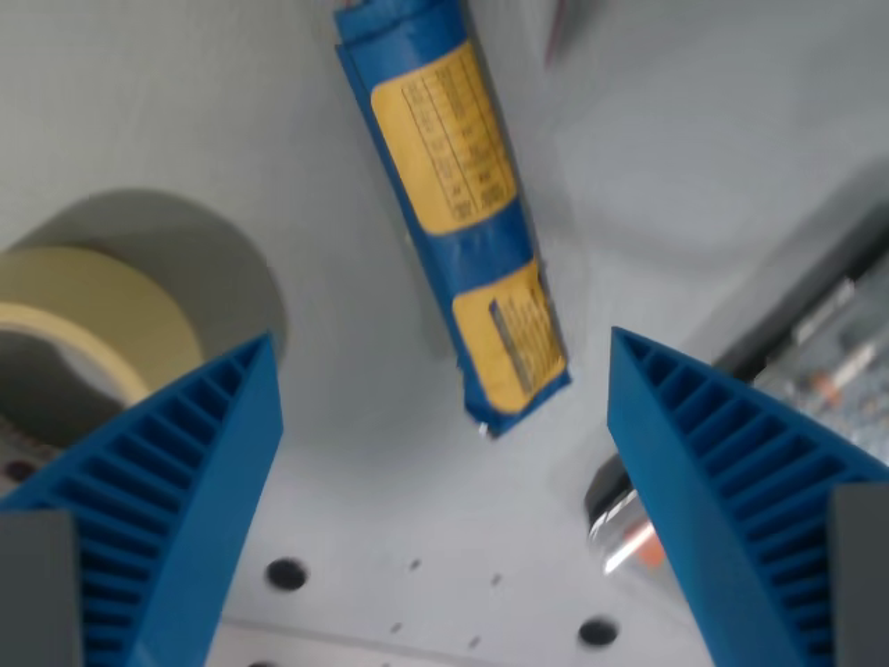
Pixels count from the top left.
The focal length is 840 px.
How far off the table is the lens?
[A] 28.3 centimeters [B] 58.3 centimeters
A
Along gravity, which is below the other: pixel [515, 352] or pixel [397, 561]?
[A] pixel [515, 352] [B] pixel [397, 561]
B
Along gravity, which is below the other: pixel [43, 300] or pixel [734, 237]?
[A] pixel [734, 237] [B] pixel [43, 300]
A
